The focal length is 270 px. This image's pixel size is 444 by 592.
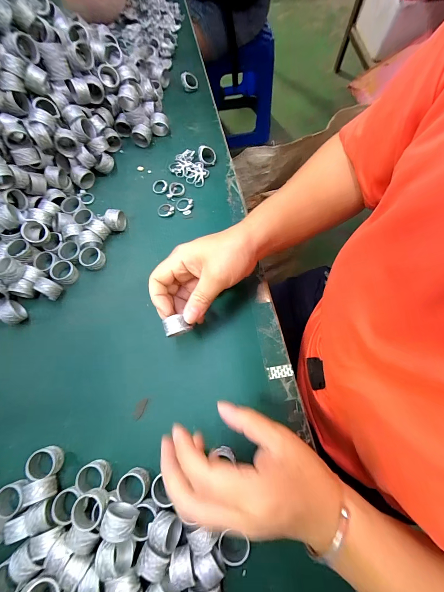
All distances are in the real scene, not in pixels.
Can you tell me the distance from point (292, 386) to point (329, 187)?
0.713 ft

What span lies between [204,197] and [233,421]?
0.295 m

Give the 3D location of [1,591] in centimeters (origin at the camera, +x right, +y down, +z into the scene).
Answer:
(-18.7, 25.1, 22.5)

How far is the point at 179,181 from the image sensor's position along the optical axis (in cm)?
38.5

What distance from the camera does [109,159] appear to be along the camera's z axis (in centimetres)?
38.6

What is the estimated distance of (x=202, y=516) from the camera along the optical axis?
0.553ft

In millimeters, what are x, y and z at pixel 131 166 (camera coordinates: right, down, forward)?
(-138, -197, 404)

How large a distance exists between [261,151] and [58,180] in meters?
0.358

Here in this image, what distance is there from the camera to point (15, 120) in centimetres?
32.3

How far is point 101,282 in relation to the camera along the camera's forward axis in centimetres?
34.1

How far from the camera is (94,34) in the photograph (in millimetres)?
388

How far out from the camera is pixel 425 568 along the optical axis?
175mm

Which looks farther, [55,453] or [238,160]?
[238,160]

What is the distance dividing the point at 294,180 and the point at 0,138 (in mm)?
355

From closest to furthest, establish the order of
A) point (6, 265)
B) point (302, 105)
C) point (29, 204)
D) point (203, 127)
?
point (6, 265), point (29, 204), point (203, 127), point (302, 105)

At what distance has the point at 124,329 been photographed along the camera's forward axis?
0.317 metres

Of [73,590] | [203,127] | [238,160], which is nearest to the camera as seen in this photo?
[73,590]

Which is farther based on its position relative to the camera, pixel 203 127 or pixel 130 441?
pixel 203 127

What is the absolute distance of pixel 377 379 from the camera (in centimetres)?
20.2

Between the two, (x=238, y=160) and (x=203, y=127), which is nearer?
(x=203, y=127)

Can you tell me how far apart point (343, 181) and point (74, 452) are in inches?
15.76

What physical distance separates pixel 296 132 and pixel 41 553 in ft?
5.109

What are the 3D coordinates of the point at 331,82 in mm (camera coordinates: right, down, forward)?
(529, -1031, 1280)
